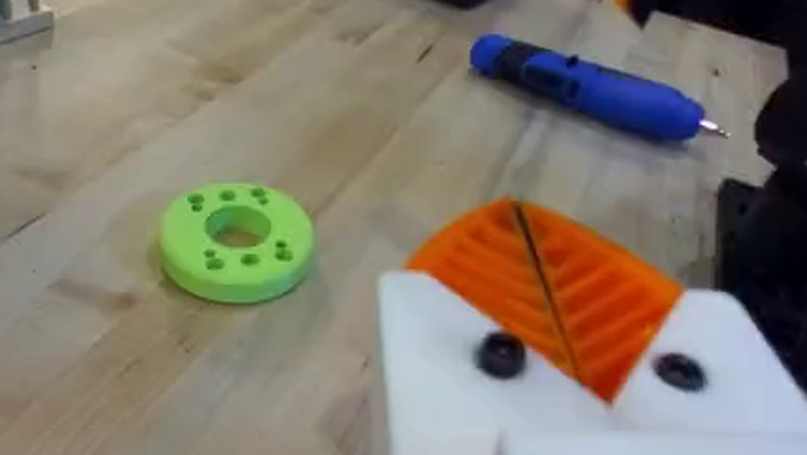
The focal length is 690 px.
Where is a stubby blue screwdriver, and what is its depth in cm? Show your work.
Pixel: (588, 84)
Endpoints: (470, 50), (718, 133)
Size in pixels = √((718 - 470)² + (133 - 50)²) = 262 px
True size ≈ 23.3 cm
Distance = focal length × true size / size in pixels = 690 × 23.3 / 262 = 61.4 cm
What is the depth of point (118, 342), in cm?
34.3
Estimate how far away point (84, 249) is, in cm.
39.1
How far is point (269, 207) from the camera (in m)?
0.414
